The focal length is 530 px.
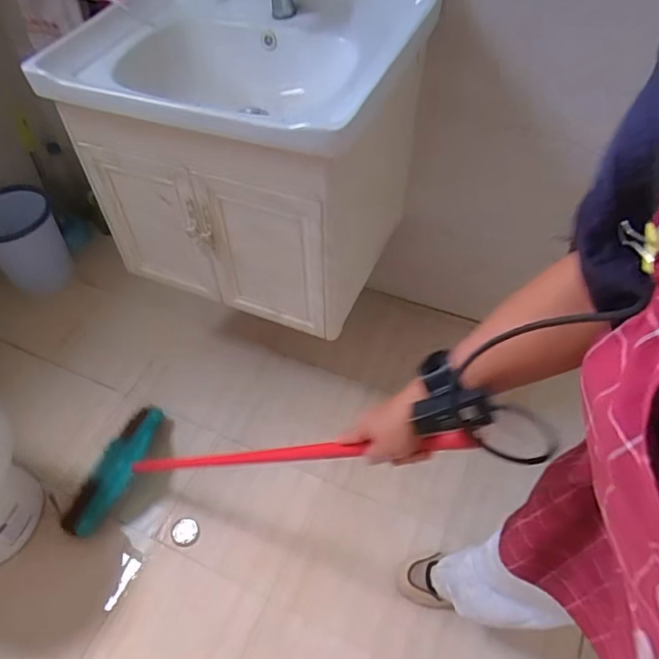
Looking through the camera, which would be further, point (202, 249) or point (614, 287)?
point (202, 249)

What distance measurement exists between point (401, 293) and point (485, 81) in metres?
0.569

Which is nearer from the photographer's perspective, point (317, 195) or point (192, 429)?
point (317, 195)

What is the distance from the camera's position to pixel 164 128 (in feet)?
2.894

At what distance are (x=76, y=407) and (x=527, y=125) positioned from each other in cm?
138.1

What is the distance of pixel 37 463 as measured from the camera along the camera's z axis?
127.5cm

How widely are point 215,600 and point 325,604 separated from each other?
238 mm

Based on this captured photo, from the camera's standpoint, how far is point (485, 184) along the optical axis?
1498 mm

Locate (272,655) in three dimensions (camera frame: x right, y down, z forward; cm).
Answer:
(-11.7, 65.9, 102.9)

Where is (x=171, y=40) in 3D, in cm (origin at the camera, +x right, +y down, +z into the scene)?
(-31.4, -56.4, 105.4)

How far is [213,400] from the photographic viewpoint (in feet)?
4.508

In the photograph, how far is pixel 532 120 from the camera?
1.434 meters

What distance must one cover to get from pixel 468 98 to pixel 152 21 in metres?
0.712

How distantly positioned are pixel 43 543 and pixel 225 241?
80.7cm

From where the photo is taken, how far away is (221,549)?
3.807ft

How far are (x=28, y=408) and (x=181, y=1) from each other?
3.364 ft

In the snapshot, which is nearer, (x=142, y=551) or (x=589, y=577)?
(x=589, y=577)

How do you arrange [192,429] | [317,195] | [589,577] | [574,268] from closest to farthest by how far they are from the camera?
[574,268]
[589,577]
[317,195]
[192,429]

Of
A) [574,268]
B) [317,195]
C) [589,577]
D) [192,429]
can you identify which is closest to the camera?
[574,268]

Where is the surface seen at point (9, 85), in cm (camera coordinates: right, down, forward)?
(-83.6, -63.4, 135.5)

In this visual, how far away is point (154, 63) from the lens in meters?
1.036

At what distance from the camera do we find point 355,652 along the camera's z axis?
1020 mm

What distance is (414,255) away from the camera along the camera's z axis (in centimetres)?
154.6
